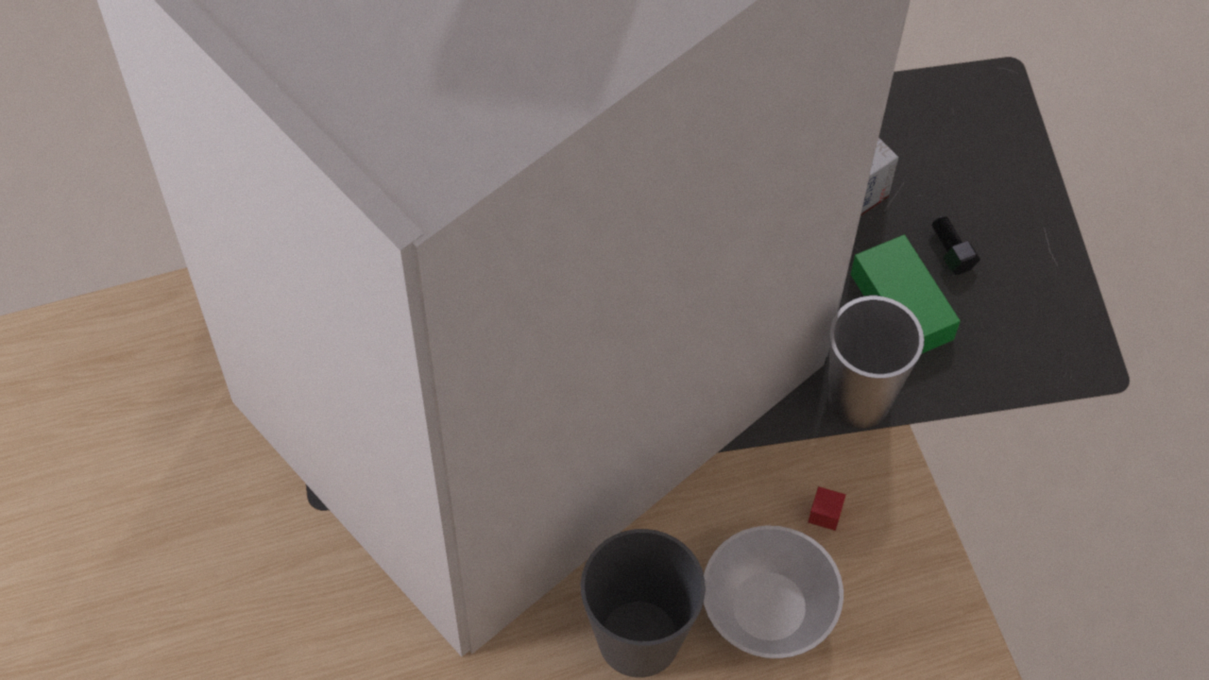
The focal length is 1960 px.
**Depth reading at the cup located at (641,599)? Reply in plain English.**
It's about 1.52 metres away.

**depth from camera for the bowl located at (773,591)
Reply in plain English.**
Somewhere near 1.53 metres.

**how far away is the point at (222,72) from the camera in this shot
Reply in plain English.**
Somewhere near 1.04 metres.

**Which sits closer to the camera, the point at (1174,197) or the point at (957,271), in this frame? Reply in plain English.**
Closer: the point at (957,271)

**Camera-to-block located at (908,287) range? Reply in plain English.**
That's 1.63 metres.

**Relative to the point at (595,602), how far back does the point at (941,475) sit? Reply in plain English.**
The point at (941,475) is farther by 1.09 metres.

